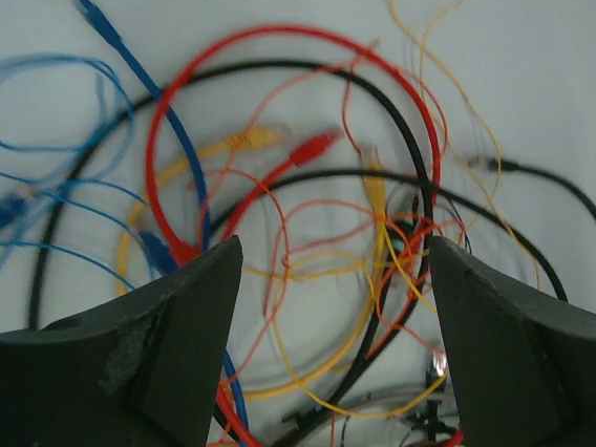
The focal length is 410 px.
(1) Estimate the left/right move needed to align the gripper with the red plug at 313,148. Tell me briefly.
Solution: Roughly 1.5 centimeters to the left.
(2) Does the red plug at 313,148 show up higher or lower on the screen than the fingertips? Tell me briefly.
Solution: The red plug at 313,148 is higher in the image.
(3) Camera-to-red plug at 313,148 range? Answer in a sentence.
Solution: Its depth is about 27.9 centimeters.
